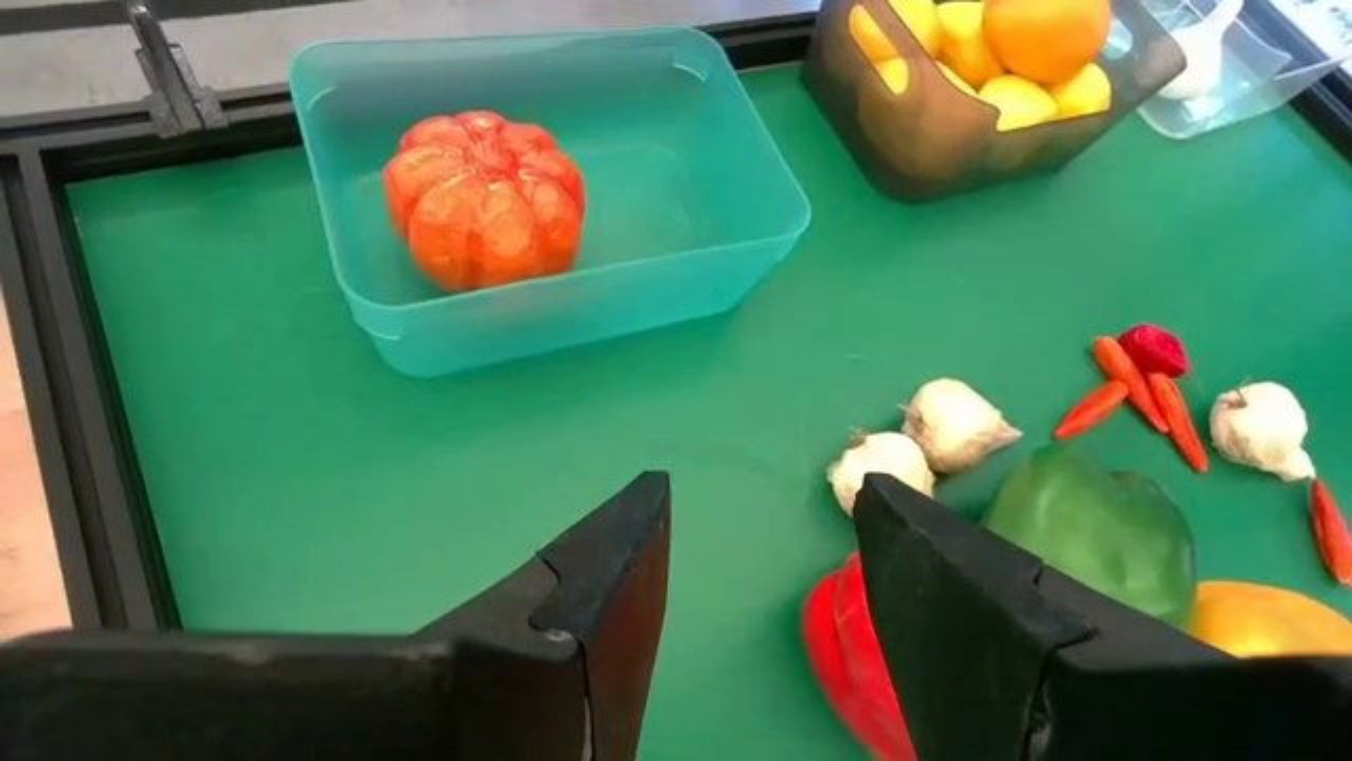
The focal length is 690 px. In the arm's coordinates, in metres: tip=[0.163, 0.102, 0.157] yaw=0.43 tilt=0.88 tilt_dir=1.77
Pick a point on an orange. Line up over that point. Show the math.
Orange: at (1044, 32)
Spot straight below the gripper: (589, 649)
Gap right in the picture: about 0.224 m
Gap up in the picture: about 0.324 m
Picture right, in the arm's axes = (cos(yaw), sin(yaw)) = (cos(0.43), sin(0.43)) = (0.909, 0.417)
Picture up, in the arm's axes = (-sin(yaw), cos(yaw)) = (-0.417, 0.909)
Move = gap right * picture right + gap up * picture up = 0.224 * (0.909, 0.417) + 0.324 * (-0.417, 0.909) = (0.069, 0.388) m
New position = tip + move = (0.163, 0.102) + (0.069, 0.388) = (0.232, 0.490) m
Distance to move = sqrt(0.069^2 + 0.388^2) = 0.394 m
Lined up to begin with (within 0.02 m)? 0.394 >= 0.02, so no
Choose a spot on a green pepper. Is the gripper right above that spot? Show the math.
Green pepper: at (1095, 518)
Spot straight below the gripper: (589, 649)
Gap right in the picture: about 0.178 m
Gap up in the picture: about 0.043 m
Picture right, in the arm's axes = (cos(yaw), sin(yaw)) = (cos(0.43), sin(0.43)) = (0.909, 0.417)
Picture up, in the arm's axes = (-sin(yaw), cos(yaw)) = (-0.417, 0.909)
Move = gap right * picture right + gap up * picture up = 0.178 * (0.909, 0.417) + 0.043 * (-0.417, 0.909) = (0.144, 0.113) m
New position = tip + move = (0.163, 0.102) + (0.144, 0.113) = (0.307, 0.215) m
Distance to move = sqrt(0.144^2 + 0.113^2) = 0.183 m
Lined up (within 0.02 m)? 0.183 >= 0.02, so no
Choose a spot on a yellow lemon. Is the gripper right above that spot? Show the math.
Yellow lemon: at (1010, 85)
Spot straight below the gripper: (589, 649)
Gap right in the picture: about 0.220 m
Gap up in the picture: about 0.311 m
Picture right, in the arm's axes = (cos(yaw), sin(yaw)) = (cos(0.43), sin(0.43)) = (0.909, 0.417)
Picture up, in the arm's axes = (-sin(yaw), cos(yaw)) = (-0.417, 0.909)
Move = gap right * picture right + gap up * picture up = 0.220 * (0.909, 0.417) + 0.311 * (-0.417, 0.909) = (0.070, 0.374) m
New position = tip + move = (0.163, 0.102) + (0.070, 0.374) = (0.233, 0.476) m
Distance to move = sqrt(0.070^2 + 0.374^2) = 0.380 m
Lined up (within 0.02 m)? 0.380 >= 0.02, so no
